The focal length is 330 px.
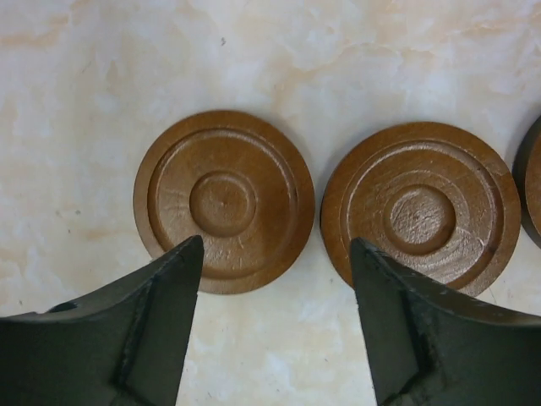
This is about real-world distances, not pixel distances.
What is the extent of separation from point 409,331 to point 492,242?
0.450 feet

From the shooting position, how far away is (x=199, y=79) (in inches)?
7.96

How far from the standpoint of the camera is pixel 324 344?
20.7 cm

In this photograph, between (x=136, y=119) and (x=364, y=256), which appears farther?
(x=136, y=119)

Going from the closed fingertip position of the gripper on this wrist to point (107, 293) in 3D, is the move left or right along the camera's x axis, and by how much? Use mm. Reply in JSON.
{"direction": "left", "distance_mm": 45}

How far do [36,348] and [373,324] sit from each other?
9.4 cm

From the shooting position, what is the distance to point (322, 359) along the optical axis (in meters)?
0.207

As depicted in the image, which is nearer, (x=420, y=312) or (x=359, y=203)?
(x=420, y=312)

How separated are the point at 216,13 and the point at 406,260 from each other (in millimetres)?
186

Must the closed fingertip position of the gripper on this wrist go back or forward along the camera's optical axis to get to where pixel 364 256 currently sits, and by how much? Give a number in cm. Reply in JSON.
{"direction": "back", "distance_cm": 2.8}

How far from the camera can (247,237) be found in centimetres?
19.7

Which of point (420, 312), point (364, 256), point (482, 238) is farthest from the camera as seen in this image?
point (482, 238)

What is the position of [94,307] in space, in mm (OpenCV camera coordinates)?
(-40, 23, 73)

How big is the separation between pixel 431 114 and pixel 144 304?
181 mm

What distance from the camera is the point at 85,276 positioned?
0.219 meters

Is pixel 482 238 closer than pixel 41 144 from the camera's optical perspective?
Yes

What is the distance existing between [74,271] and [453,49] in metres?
0.274

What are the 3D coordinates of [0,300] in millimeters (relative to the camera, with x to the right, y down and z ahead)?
(-190, 67, 226)

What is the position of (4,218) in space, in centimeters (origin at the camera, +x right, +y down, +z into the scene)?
(-18.3, 1.0, 22.1)

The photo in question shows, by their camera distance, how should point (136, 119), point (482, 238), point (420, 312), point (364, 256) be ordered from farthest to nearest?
point (136, 119), point (482, 238), point (364, 256), point (420, 312)

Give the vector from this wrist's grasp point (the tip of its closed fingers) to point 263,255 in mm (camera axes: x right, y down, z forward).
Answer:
(-8, 12, 49)

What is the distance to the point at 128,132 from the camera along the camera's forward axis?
209mm

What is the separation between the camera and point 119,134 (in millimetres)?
210

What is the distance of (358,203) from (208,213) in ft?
0.294

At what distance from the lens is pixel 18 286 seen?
0.734 feet

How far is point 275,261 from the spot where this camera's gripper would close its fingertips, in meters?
0.050

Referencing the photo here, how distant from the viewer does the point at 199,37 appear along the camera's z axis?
201mm
